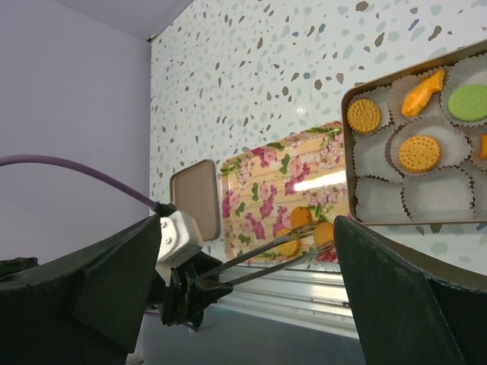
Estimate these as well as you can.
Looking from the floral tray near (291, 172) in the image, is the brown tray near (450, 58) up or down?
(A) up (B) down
A
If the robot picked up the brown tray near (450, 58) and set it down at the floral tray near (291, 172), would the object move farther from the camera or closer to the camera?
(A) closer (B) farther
B
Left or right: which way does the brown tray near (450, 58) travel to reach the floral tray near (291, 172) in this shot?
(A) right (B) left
B
